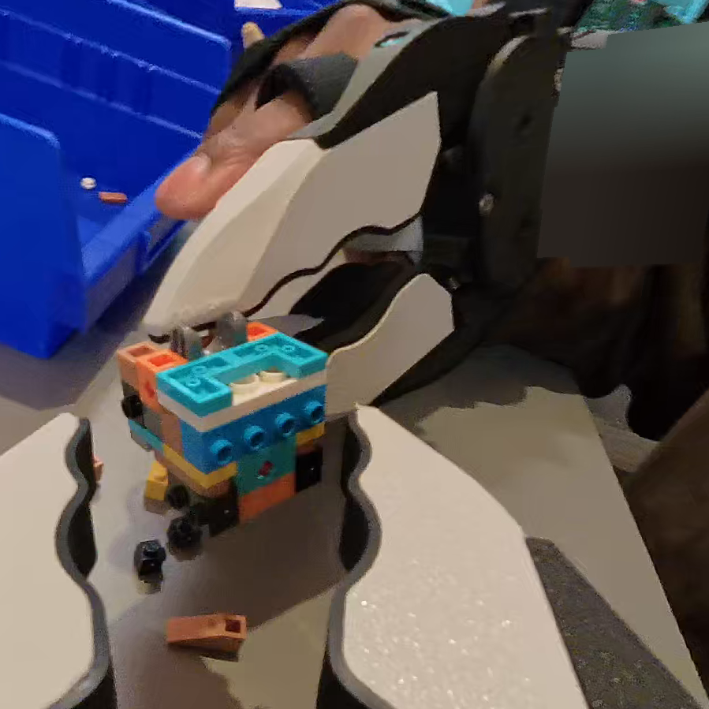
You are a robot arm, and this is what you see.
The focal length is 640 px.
what is distance of the spot at 143,434 to the camera
Measure in millimeters. -> 135 millimetres.
For this image, determine the depth of the spot at 143,80. Measure in millimeters. -> 390 millimetres.
How much further from the camera does the spot at 153,287 appear to be than the spot at 341,680? Measure in millimeters. -> 282 millimetres.
camera to the spot at 158,328 longer than camera to the spot at 74,276? Yes or no? -> No.
How far back from the lens is the spot at 343,87? Measure in millimeters. -> 180 millimetres.
